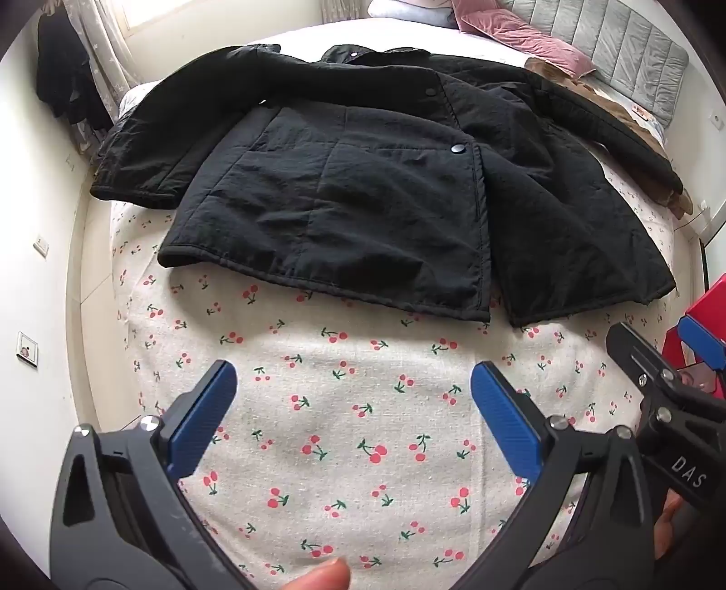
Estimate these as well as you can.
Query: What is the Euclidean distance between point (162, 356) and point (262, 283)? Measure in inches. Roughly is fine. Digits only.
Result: 4
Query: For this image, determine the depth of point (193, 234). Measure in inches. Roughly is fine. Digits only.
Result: 8
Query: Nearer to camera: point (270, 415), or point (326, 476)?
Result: point (326, 476)
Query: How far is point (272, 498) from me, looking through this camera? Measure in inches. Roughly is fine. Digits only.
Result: 5
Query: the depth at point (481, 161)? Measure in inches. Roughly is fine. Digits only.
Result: 8
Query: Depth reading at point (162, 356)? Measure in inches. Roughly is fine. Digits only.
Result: 7
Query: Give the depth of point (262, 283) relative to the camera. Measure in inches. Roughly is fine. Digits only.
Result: 8
